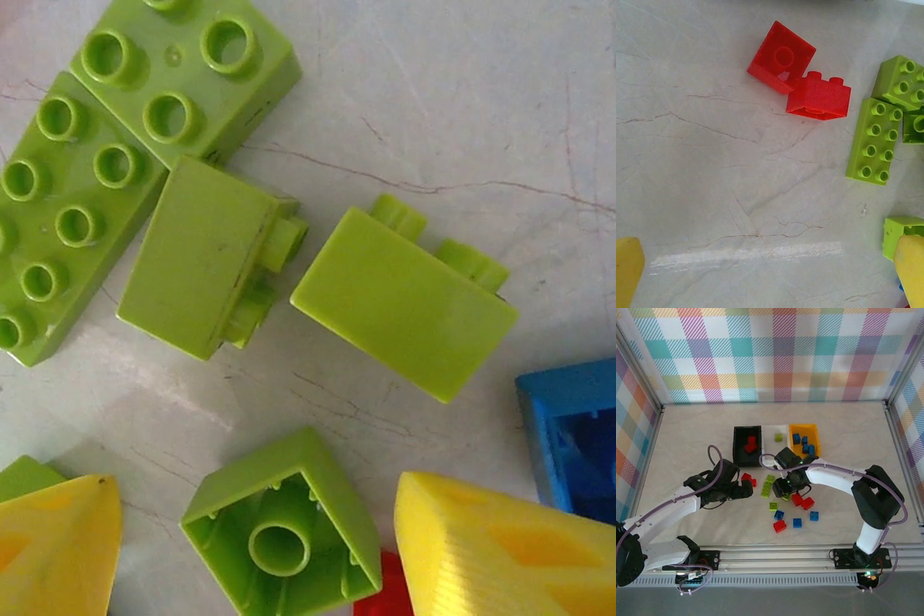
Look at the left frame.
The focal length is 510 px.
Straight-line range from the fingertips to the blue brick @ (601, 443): 6 cm.
